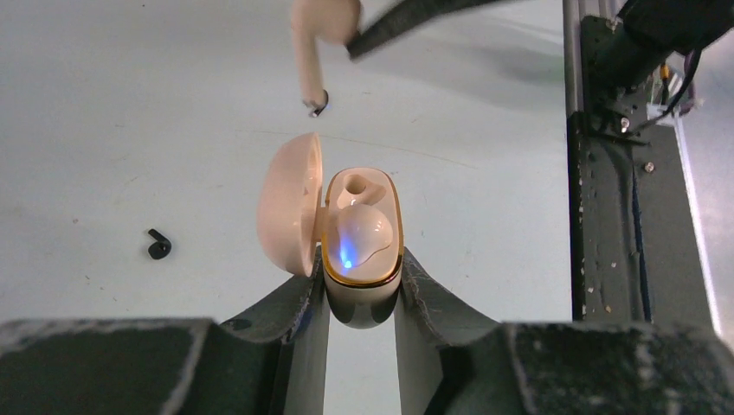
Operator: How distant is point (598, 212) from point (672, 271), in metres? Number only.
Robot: 0.085
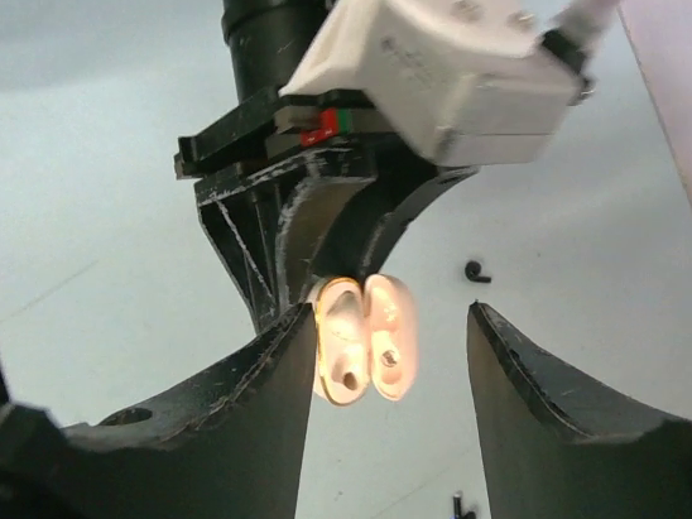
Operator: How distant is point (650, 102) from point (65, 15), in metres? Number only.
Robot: 0.622
